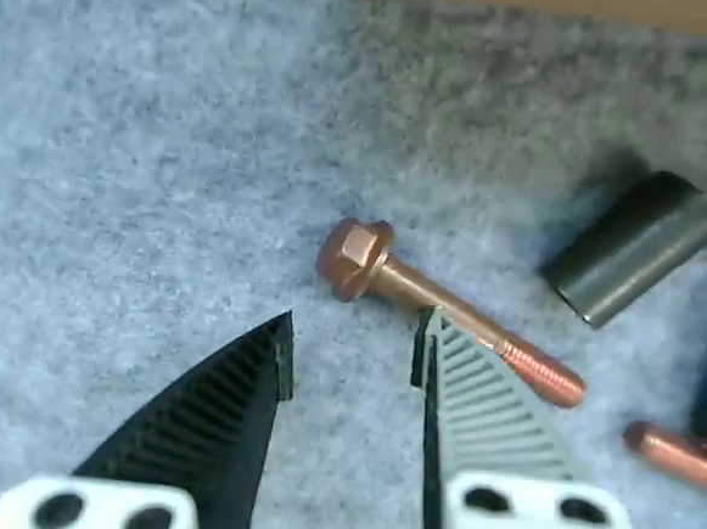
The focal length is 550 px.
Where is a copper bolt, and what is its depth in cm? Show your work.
Location: (673, 454)
Endpoints: (662, 470), (676, 434)
Apparent span = √((676 - 662)² + (470 - 434)²) = 39 px
Physical span ≈ 1.0 cm
Distance = focal length · physical span / apparent span = 550 · 1.0 / 39 = 14.1 cm
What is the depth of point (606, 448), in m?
0.146
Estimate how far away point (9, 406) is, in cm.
14.0
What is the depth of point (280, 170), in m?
0.121
